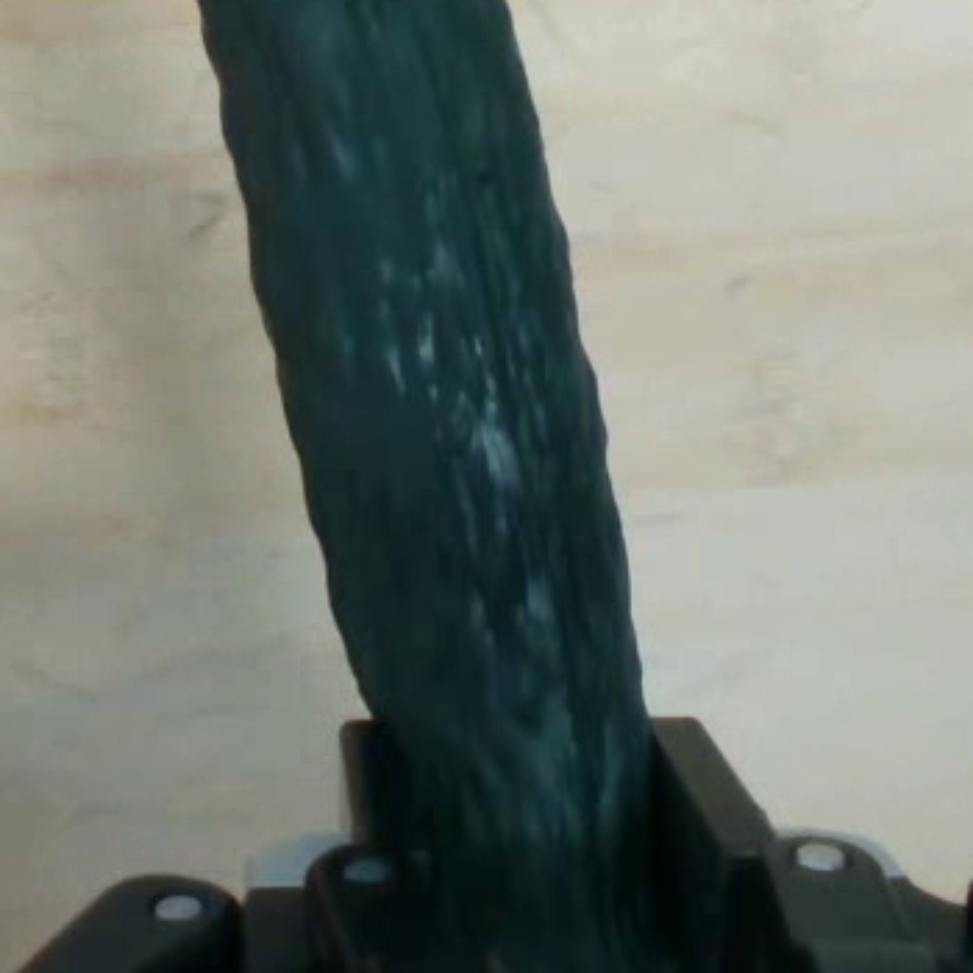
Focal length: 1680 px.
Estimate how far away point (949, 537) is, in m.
0.30
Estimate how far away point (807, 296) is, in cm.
30.5
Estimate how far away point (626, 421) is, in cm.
30.6
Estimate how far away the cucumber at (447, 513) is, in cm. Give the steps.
True span ≈ 3.1 cm
Endpoints: (322, 539), (610, 480)
Span in pixels = √((610 − 322)² + (539 − 480)²) = 294 px
Distance = focal length × true span / span in pixels = 1680 × 3.1 / 294 = 17.7 cm
